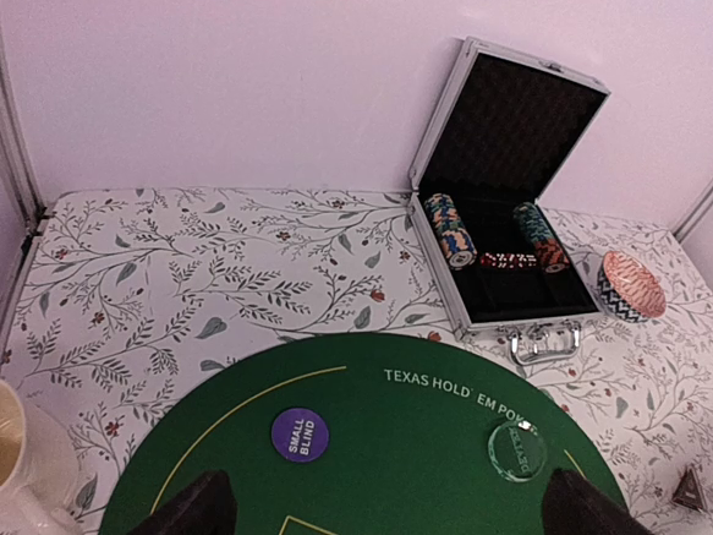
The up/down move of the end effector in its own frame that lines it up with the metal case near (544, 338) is 17.0 centimetres down.
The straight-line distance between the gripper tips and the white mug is 31.9 centimetres.
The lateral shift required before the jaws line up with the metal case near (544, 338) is 18.3 centimetres to the right.
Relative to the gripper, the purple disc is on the left.
